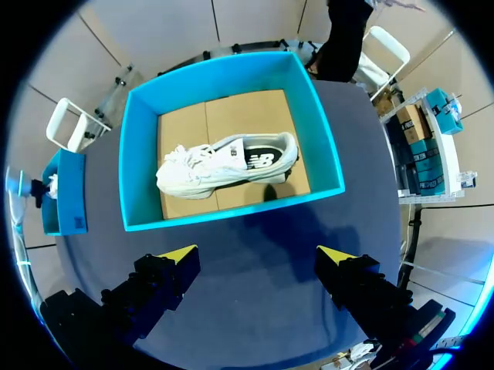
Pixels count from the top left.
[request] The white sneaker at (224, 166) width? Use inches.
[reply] 3.2 inches.
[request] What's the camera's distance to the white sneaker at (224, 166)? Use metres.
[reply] 0.250 metres.
